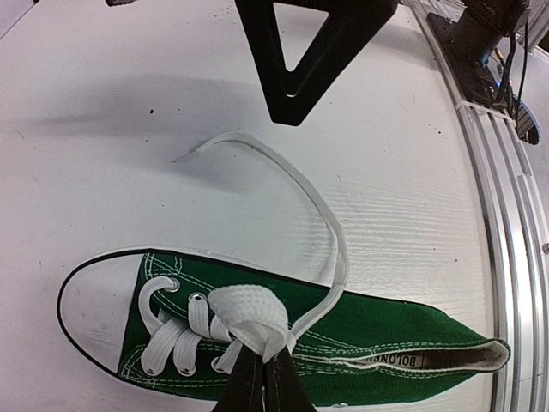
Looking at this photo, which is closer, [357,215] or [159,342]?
[159,342]

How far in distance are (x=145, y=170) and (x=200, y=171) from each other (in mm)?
45

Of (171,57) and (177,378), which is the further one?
(171,57)

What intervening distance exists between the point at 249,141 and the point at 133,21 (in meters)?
0.261

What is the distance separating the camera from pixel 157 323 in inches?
5.03

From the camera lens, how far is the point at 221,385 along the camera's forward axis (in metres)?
0.125

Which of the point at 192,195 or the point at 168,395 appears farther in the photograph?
the point at 192,195

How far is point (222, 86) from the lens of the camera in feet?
0.856

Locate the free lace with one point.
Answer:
[340, 248]

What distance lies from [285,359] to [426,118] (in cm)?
28.3

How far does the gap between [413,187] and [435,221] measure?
1.35 inches

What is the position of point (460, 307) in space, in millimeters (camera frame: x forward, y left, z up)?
(187, -153, -85)

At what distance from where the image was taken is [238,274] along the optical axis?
0.162m

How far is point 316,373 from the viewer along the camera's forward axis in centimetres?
11.9

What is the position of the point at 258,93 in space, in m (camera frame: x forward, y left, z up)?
(0.260, 0.008, 0.100)

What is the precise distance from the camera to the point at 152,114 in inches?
9.53

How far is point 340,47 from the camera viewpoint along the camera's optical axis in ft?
0.348

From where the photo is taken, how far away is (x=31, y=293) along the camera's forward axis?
0.166 metres
